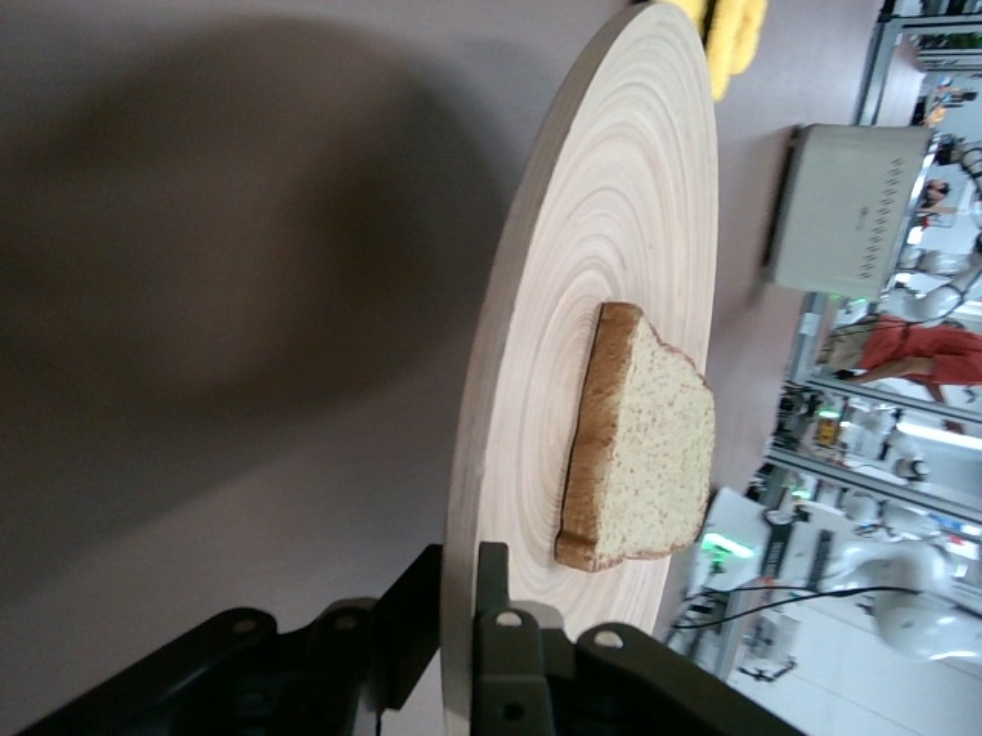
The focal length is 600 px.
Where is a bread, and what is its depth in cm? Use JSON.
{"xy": [646, 430], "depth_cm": 25.6}
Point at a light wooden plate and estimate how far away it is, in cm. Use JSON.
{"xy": [611, 221], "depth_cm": 22.7}
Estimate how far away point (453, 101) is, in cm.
25.5
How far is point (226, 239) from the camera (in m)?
0.18
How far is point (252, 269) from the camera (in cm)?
19.6
